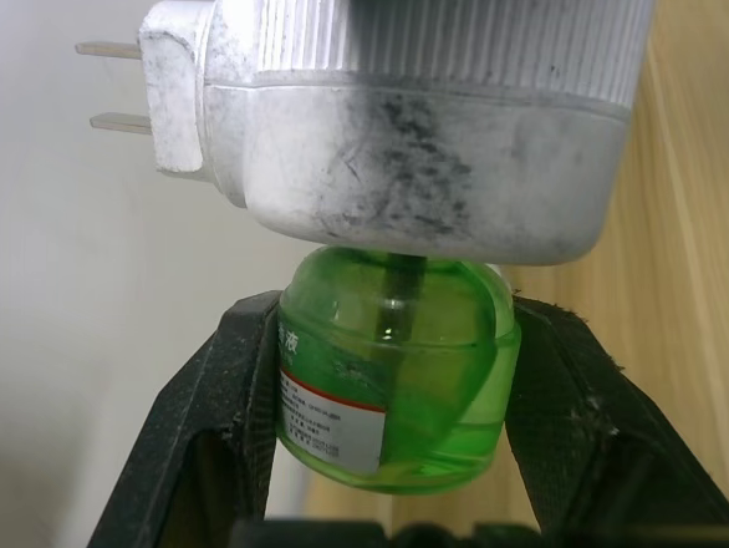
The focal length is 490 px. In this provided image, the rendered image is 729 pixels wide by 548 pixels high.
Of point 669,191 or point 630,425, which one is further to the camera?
point 669,191

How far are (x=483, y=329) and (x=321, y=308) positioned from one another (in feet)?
0.08

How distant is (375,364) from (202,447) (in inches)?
0.99

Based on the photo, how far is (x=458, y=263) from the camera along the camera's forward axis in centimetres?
7.1

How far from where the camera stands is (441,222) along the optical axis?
5.5cm

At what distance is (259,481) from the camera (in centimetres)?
6.8

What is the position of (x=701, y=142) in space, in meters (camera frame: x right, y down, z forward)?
(0.143, -0.056, 0.210)

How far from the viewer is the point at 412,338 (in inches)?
2.68

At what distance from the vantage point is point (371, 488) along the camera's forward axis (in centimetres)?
7.5

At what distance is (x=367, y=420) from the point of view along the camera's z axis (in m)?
0.07

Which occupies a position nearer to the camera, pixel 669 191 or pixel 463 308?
pixel 463 308

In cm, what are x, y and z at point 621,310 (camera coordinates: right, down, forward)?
(10.5, 1.5, 20.0)

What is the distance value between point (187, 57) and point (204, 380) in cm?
4.3

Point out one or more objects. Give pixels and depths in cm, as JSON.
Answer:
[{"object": "green liquid bottle", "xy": [390, 382], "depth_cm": 6.9}]

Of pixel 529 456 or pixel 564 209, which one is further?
pixel 529 456

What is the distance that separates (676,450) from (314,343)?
49 mm

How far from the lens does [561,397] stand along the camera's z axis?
0.07 metres

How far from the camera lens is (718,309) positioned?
0.606ft
